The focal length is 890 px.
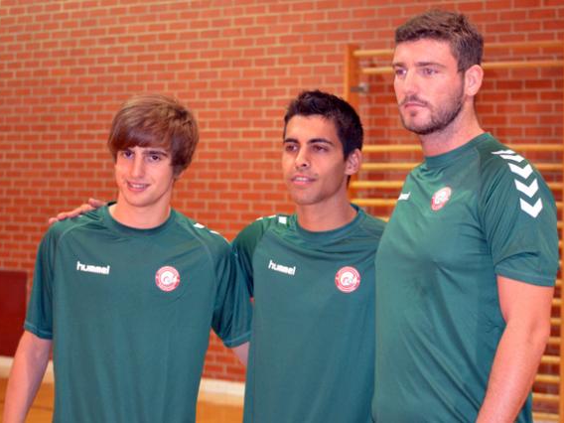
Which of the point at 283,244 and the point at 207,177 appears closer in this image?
the point at 283,244

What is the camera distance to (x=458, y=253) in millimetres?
2103

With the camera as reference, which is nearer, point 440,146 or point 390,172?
point 440,146

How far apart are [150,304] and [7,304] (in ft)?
20.7

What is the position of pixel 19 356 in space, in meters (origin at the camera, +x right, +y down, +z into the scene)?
(-0.78, 0.43, 2.66)

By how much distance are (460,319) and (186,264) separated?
962 millimetres

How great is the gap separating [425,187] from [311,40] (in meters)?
4.97

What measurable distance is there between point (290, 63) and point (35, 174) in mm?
2841

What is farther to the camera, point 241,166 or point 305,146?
point 241,166

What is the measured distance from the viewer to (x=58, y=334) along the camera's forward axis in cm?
267

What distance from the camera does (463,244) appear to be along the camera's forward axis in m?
2.10

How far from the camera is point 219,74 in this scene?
296 inches

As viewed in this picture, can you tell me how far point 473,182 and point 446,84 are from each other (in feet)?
0.85

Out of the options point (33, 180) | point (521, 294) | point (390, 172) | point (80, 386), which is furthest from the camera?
point (33, 180)

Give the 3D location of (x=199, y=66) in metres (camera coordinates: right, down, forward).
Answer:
(-0.70, -1.23, 7.60)

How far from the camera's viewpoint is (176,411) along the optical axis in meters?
2.63

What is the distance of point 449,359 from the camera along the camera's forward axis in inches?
84.0

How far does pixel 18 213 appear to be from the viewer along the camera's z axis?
8.56 metres

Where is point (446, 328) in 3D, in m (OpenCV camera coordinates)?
(0.39, 0.28, 2.13)

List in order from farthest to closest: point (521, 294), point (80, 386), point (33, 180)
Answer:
point (33, 180)
point (80, 386)
point (521, 294)

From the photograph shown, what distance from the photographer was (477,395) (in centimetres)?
212

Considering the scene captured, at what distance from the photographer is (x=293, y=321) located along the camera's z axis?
2.73 metres

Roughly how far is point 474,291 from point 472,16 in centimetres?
473
